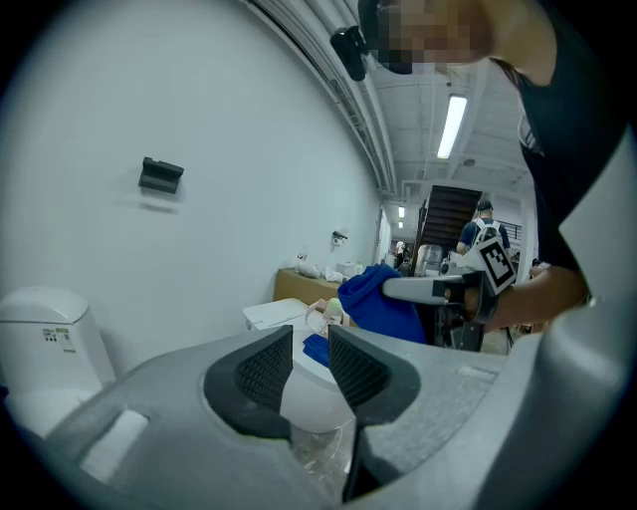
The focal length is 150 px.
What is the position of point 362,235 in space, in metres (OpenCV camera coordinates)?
(1.006, -0.320, 2.986)

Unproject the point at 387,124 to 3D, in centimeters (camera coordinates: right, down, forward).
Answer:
(113.1, -194.5, 175.3)

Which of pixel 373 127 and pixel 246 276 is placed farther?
pixel 373 127

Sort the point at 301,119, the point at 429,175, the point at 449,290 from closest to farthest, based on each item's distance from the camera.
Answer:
the point at 449,290 < the point at 301,119 < the point at 429,175

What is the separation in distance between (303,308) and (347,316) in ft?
1.216

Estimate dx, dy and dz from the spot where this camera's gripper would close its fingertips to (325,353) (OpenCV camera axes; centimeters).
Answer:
(3.9, 33.4, 39.6)

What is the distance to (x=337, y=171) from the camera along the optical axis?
169.8 cm

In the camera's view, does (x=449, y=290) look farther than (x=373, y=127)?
No

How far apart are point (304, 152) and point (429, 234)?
4412mm

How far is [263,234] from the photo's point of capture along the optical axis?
0.970m

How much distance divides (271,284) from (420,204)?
477.0 cm

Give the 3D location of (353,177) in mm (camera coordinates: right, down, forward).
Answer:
(619, -1132, 2145)

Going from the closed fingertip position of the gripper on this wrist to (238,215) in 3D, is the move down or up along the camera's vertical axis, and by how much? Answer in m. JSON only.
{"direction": "up", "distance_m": 0.257}

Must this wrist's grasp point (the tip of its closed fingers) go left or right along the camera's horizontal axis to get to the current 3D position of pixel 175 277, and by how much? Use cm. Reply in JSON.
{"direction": "left", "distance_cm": 65.8}

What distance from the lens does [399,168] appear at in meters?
2.819

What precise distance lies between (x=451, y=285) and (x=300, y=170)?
4.166 ft

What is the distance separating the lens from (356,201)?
7.813 ft

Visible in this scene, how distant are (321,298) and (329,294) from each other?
6.1 cm

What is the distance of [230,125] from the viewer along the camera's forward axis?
0.617 meters

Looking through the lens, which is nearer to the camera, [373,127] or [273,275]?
[273,275]

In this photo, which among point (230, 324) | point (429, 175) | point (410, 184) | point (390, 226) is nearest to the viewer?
point (230, 324)

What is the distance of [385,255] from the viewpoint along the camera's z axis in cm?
549.3

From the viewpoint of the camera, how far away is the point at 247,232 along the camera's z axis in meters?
0.869

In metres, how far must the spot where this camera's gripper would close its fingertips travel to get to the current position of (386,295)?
0.105

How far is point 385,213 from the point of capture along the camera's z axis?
4.514 m

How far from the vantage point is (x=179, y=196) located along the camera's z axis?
52.2cm

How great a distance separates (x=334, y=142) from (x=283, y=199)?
1125mm
